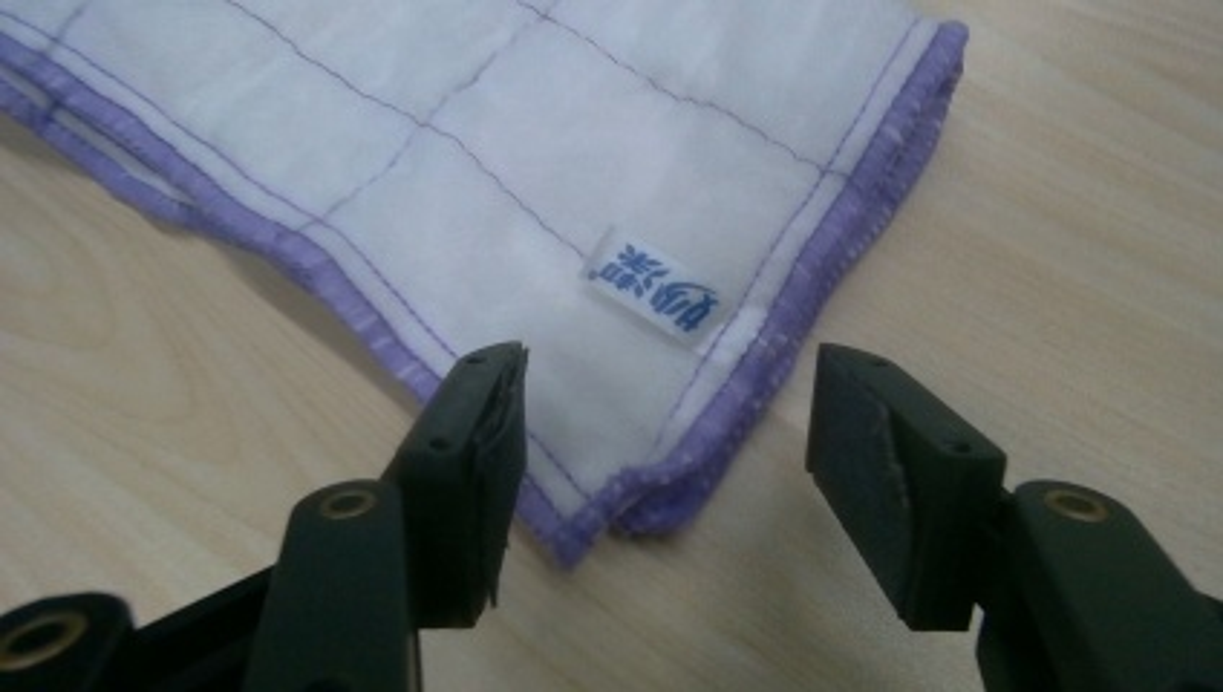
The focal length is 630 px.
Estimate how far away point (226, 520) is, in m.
0.126
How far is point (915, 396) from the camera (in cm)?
8.0
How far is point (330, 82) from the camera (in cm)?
16.2
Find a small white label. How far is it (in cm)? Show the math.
Location: (656, 284)
Endpoints: (598, 252), (713, 323)
Apparent size = sqrt((713 - 598)^2 + (323 - 252)^2) = 135 px
Real size ≈ 3.0 cm
Depth = focal length * real size / apparent size = 630 * 3.0 / 135 = 14.0 cm
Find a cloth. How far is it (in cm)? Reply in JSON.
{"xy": [549, 174], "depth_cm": 14.7}
